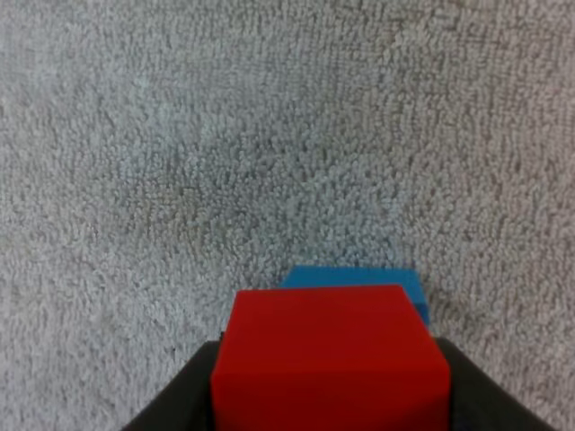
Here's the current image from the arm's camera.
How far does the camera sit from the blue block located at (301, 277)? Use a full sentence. Seen from the camera, the blue block located at (301, 277) lies at a depth of 0.169 meters.
